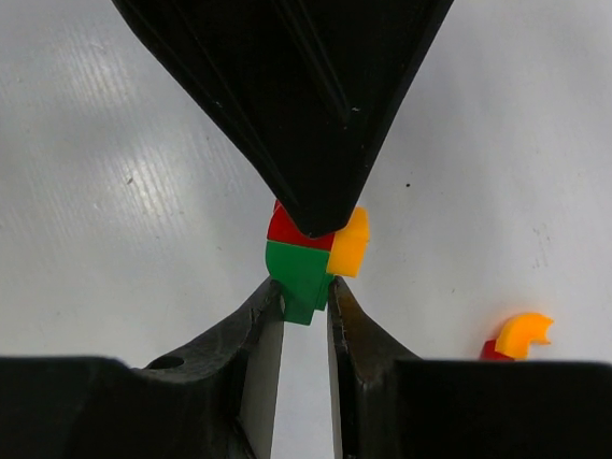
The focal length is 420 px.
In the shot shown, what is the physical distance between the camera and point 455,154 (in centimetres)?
25.6

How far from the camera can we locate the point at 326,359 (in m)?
0.077

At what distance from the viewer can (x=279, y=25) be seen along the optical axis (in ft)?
0.275

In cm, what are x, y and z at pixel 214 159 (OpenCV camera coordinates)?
(-5.3, -4.0, 24.7)

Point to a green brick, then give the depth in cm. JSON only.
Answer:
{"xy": [299, 269], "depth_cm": 12.9}

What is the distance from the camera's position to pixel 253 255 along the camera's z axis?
252 millimetres

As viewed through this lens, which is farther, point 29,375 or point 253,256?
point 253,256

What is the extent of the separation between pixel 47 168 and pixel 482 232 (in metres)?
0.259

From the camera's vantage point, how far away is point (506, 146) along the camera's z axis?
0.846ft

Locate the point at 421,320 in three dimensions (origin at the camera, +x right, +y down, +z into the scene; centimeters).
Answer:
(7.2, 5.7, 26.1)

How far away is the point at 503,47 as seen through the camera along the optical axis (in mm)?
254

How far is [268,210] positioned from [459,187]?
0.118 meters

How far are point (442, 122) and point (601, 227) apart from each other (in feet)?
0.416

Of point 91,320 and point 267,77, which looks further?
point 91,320

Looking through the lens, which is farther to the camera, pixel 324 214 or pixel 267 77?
pixel 324 214

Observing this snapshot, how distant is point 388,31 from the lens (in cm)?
8.5

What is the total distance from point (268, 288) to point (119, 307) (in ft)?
0.523

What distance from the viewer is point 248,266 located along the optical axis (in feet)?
0.828
